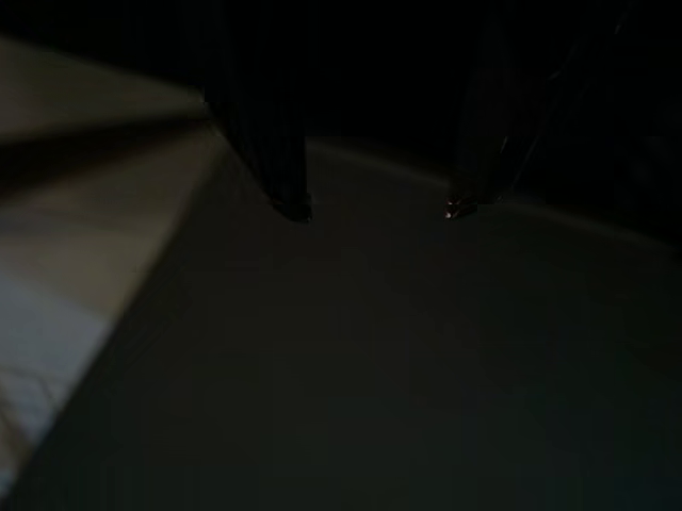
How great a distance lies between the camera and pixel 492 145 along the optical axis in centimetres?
7.9

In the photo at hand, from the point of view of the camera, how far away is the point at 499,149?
0.256ft

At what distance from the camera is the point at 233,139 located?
80mm
